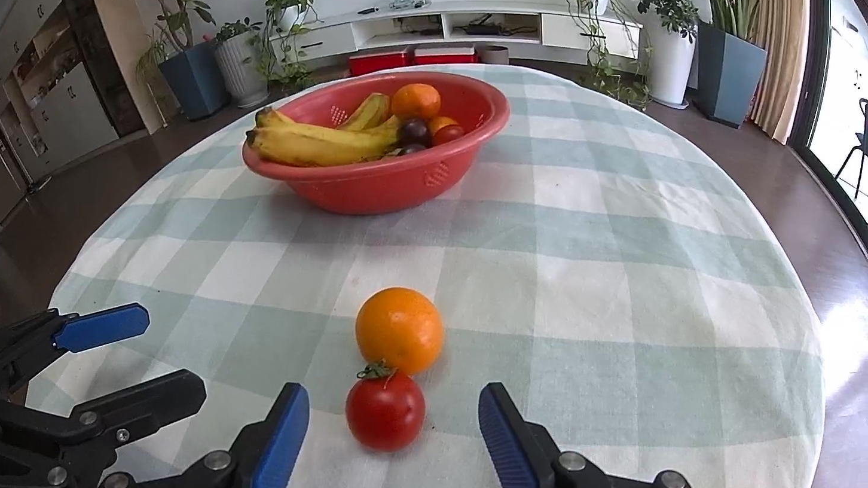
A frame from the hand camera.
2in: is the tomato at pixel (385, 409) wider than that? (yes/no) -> no
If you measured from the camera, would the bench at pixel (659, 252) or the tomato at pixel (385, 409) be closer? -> The tomato.
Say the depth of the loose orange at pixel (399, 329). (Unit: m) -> That's 0.147m.
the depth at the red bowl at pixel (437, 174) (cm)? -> Somewhere near 21.1cm.
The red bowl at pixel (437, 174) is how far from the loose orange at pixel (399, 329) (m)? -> Just about 0.110m.
